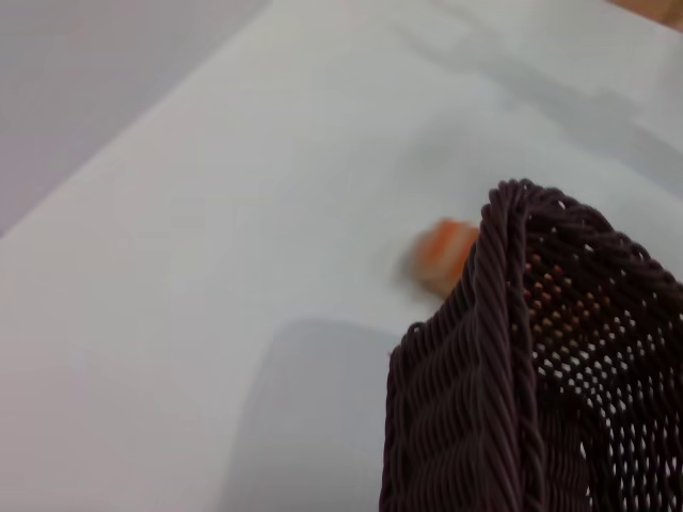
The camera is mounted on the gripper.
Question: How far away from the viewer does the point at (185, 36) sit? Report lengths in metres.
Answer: Close to 0.485 metres.

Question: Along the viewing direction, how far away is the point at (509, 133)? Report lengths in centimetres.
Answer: Maybe 52.5 centimetres.

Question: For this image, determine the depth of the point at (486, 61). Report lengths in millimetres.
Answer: Roughly 574 millimetres from the viewpoint.

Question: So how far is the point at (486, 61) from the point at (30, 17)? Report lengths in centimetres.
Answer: ~36.8 centimetres

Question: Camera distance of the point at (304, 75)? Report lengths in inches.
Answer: 20.8 inches or so.

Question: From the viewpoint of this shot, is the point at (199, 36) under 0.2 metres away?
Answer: no

